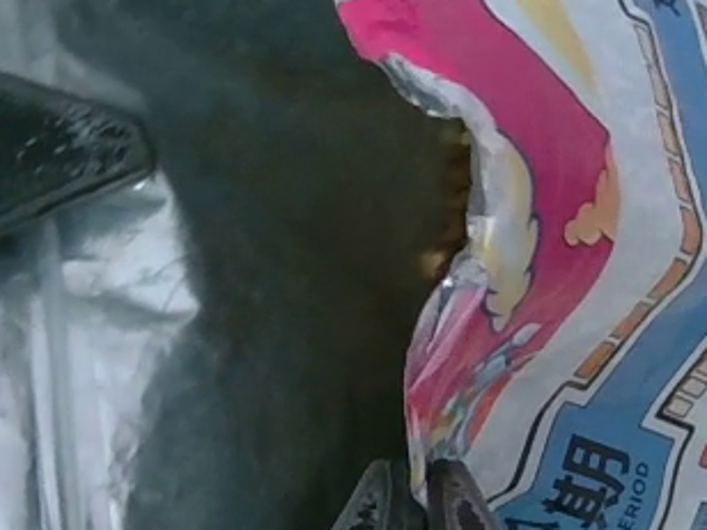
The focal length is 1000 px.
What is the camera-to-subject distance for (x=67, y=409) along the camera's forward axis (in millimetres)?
200

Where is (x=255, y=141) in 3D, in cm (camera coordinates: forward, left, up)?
(23.0, 2.1, 2.8)

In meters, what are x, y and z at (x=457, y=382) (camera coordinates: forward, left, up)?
(0.140, -0.015, -0.017)

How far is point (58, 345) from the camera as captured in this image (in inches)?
8.08

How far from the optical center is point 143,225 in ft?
0.710

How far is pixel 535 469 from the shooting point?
0.157 meters

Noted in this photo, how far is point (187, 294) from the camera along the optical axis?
209mm

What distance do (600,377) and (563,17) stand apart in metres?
0.060

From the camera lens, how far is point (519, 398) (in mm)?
151

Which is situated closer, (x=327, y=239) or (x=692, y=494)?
(x=692, y=494)

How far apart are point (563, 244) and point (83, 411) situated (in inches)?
4.05

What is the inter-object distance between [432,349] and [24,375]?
103mm

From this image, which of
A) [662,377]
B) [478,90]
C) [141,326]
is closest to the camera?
[478,90]

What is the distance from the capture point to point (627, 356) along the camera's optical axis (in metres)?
0.166

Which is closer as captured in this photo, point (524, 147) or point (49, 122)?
point (524, 147)

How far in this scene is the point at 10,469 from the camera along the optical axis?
0.198m

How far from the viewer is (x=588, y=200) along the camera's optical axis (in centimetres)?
15.6

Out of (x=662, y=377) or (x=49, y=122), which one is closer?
(x=662, y=377)

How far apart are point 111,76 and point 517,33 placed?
0.357 ft

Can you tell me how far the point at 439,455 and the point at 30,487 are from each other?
3.77 inches

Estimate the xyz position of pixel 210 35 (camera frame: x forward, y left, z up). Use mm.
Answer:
(238, 32, 52)

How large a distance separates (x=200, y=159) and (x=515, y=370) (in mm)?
103

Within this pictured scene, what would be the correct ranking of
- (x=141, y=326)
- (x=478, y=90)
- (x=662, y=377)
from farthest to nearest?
(x=141, y=326) > (x=662, y=377) > (x=478, y=90)
